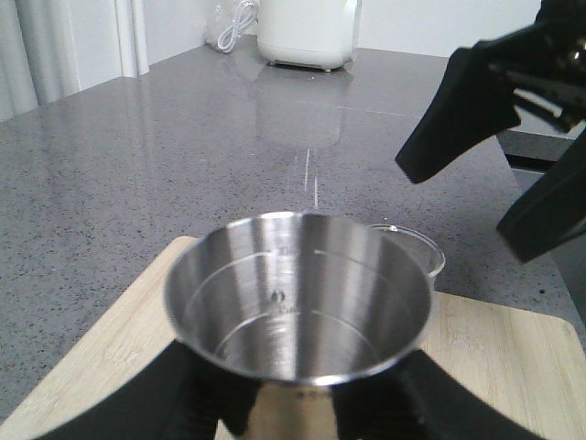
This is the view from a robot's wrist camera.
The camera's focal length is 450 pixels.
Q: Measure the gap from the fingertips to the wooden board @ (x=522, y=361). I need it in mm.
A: 204 mm.
